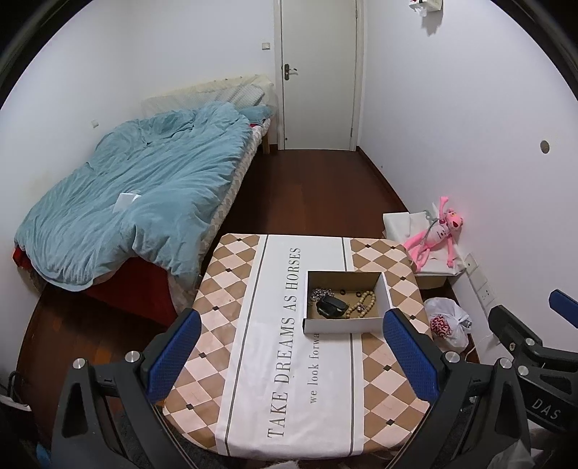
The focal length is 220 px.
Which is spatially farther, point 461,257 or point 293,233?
point 293,233

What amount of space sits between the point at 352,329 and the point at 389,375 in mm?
131

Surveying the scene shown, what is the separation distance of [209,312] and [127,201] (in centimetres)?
44.2

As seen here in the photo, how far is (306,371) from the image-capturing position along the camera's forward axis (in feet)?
1.268

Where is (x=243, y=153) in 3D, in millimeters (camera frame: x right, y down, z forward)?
(-255, -504, 1127)

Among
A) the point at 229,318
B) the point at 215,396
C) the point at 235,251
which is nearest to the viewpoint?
the point at 215,396

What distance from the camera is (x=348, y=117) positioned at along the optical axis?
2181mm

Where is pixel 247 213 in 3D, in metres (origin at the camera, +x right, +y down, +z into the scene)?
(-0.303, -0.229, 1.552)

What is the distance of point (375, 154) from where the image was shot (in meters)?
1.944

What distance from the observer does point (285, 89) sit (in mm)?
1963

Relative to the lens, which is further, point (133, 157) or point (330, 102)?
point (330, 102)

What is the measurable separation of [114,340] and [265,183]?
1.646 meters

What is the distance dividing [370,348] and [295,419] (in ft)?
0.696

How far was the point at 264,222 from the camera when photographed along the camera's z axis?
4.834 ft

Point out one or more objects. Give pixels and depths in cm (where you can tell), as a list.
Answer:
- rectangular cardboard box [343,327]: 41.9 cm
- table [296,361]: 40.2 cm
- silvery chain [320,294]

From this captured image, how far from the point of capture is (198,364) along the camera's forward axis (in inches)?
15.26

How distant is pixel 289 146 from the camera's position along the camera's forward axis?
2.465m

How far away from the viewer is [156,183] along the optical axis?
0.784 metres
